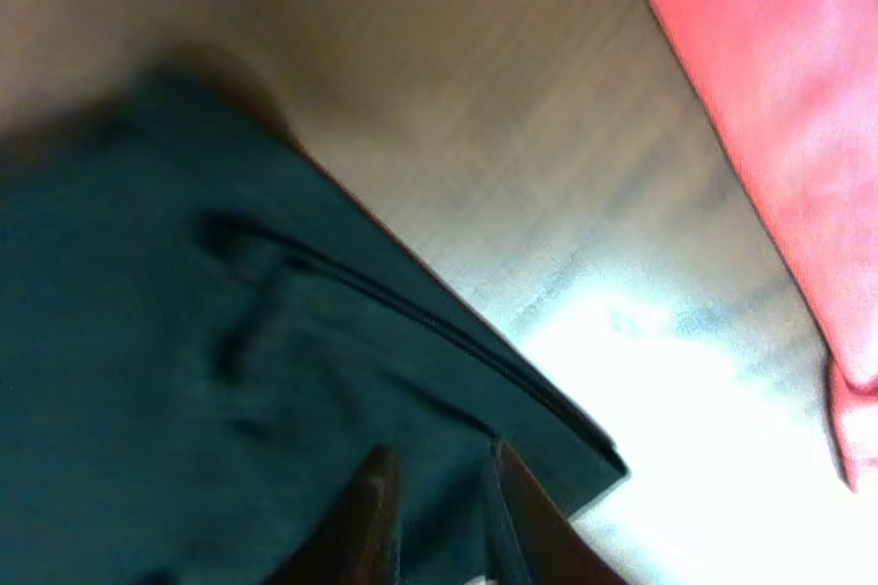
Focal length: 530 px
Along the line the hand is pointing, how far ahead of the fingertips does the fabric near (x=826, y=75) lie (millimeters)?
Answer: 84 mm
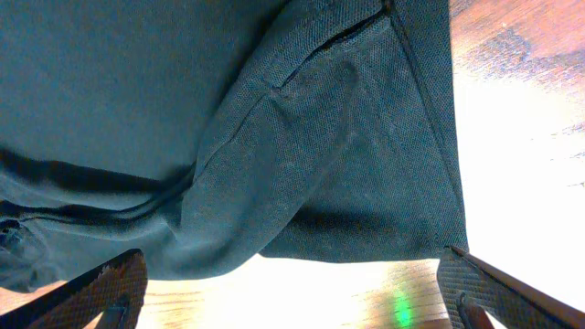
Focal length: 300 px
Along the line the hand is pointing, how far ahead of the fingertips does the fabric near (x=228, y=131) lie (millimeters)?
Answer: 67 mm
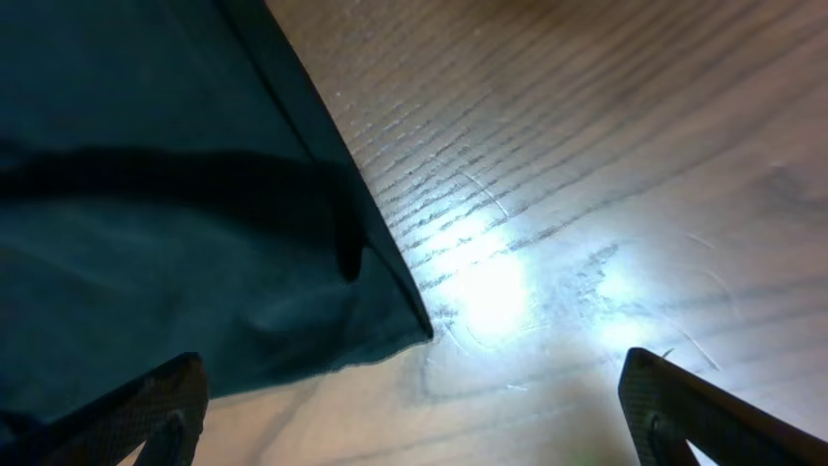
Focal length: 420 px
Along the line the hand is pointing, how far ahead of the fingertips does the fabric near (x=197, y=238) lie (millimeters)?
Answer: 99 mm
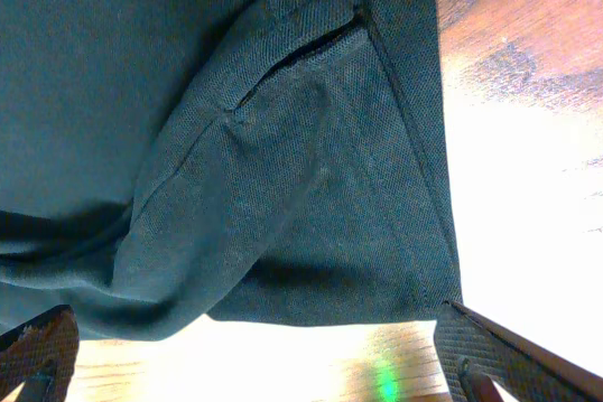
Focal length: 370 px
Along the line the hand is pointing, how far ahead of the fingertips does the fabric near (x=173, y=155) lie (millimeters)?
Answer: 69 mm
